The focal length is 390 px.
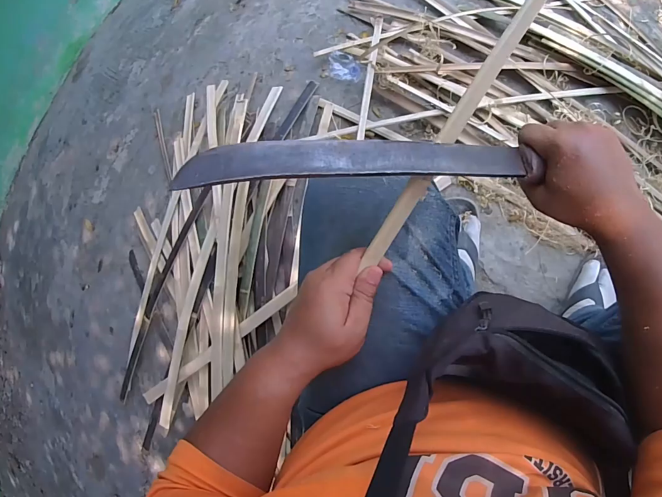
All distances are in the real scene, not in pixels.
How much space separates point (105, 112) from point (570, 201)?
132.4 cm

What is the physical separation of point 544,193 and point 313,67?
2.430ft

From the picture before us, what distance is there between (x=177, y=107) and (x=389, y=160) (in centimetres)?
89.7

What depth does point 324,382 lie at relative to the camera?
0.418m

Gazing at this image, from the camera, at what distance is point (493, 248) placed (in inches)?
28.18

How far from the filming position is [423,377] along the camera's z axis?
259mm

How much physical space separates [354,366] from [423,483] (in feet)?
0.548

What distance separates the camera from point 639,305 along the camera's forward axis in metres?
0.231

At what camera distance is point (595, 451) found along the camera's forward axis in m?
0.265

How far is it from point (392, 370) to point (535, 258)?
0.463m

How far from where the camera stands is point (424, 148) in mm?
292

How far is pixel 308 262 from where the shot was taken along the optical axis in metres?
0.398

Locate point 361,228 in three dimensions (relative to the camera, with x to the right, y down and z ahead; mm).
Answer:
(29, -19, 374)

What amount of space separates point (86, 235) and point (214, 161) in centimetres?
96.0

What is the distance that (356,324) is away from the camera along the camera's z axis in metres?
0.332

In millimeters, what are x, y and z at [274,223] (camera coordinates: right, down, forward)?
(-123, -53, 834)

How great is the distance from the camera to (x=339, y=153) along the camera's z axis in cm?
28.6

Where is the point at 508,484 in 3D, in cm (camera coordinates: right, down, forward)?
(12.7, 18.7, 23.7)
